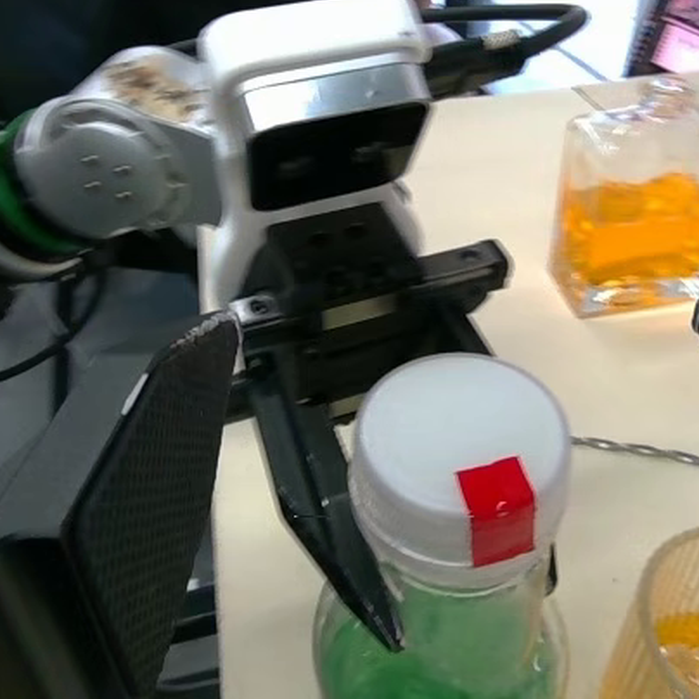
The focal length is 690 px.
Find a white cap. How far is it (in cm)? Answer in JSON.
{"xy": [461, 464], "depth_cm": 10.2}
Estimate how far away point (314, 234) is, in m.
0.18
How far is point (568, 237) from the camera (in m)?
0.42
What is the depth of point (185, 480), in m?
0.08
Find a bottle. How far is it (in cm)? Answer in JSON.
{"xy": [653, 166], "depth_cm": 38.7}
